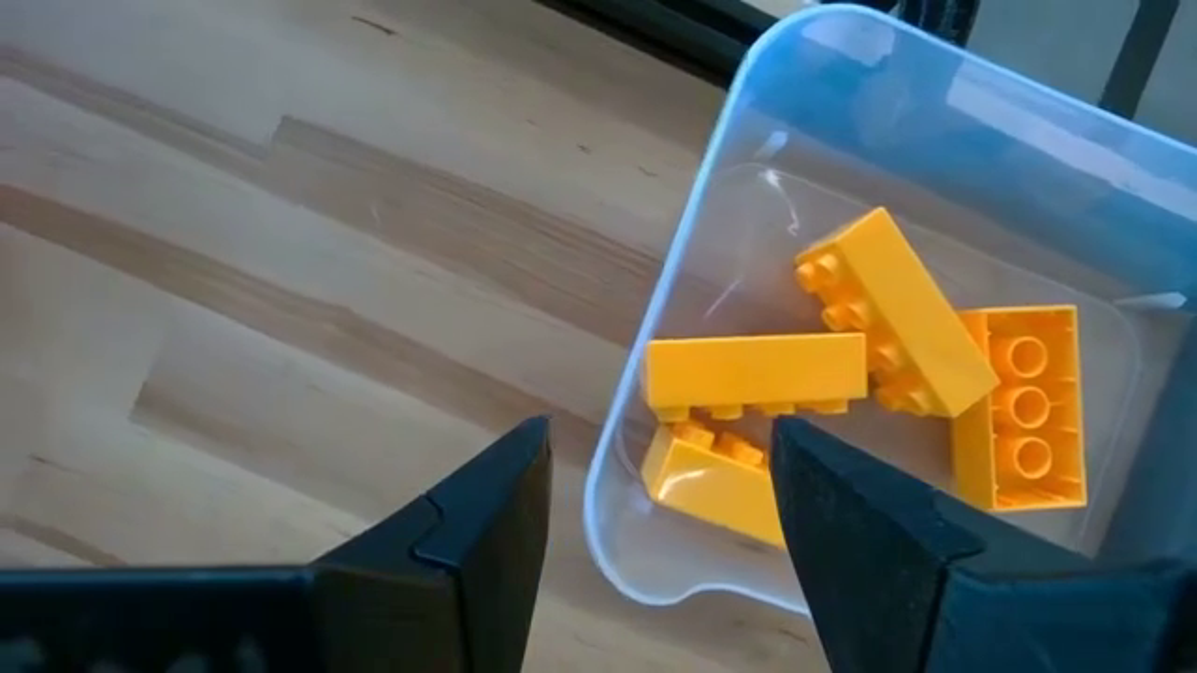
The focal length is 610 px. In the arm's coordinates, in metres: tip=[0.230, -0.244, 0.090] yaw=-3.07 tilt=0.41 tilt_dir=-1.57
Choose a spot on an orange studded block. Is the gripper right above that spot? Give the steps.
Orange studded block: pixel (704, 473)
Going straight down, the gripper lands at: (631, 407)
Gap right in the image ≈ 0.020 m
Gap up in the image ≈ -0.017 m
Image right, in the arm's axes = (cos(yaw), sin(yaw)) = (cos(-3.07), sin(-3.07)) = (-0.997, -0.072)
Image up, in the arm's axes = (-sin(yaw), cos(yaw)) = (0.072, -0.997)
Move = gap right × image right + gap up × image up = 0.020 × (-0.997, -0.072) + (-0.017) × (0.072, -0.997) = (-0.021, 0.016) m
New position = tip + move = (0.230, -0.244) + (-0.021, 0.016) = (0.209, -0.228) m
Distance to move = √((-0.021)² + 0.016²) = 0.026 m
Lined up (within 0.02 m)? 0.026 ≥ 0.02, so no
